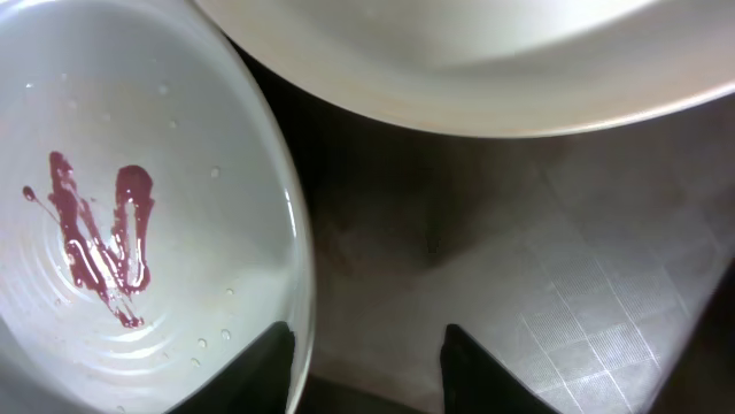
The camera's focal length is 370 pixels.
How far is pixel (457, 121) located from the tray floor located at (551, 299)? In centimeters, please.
6.4
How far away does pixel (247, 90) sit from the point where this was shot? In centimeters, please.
10.1
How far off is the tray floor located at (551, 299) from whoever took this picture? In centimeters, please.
10.9
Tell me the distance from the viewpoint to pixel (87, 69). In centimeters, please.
11.7
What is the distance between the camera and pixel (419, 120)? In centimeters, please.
8.3
